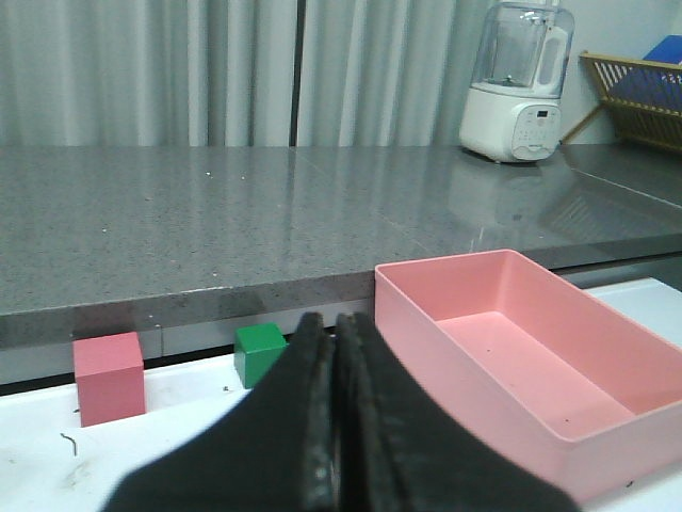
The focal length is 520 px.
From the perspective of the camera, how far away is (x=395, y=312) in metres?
0.628

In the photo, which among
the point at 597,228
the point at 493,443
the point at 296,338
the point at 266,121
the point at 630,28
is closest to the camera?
the point at 296,338

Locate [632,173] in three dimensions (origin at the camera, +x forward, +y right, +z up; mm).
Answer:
(1375, 758, 154)

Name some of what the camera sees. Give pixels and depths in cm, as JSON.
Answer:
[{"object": "wooden rack", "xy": [639, 101], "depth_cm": 158.2}, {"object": "grey counter", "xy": [214, 224], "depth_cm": 75.7}, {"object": "pink bin", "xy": [512, 353], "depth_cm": 69.5}, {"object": "white blender", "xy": [519, 80], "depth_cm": 128.6}, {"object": "green cube", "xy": [261, 350], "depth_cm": 56.7}, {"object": "pink-red cube", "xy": [110, 376], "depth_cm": 49.8}]

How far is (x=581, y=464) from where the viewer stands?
1.433 feet

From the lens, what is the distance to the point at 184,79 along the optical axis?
111.7 cm

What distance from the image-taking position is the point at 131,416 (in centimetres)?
52.6

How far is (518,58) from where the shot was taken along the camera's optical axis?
4.188 ft

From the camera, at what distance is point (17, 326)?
515 millimetres

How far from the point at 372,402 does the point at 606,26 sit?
1777 mm

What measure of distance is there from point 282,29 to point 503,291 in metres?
0.738

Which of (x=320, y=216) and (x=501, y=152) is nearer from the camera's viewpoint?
(x=320, y=216)

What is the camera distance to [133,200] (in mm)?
811

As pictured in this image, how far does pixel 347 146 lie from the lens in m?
1.312

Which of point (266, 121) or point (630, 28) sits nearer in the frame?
point (266, 121)

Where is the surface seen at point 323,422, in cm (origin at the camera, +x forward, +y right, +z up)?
(8.0, -0.3, -2.9)

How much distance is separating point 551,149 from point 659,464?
36.09 inches

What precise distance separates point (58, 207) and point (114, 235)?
133 mm
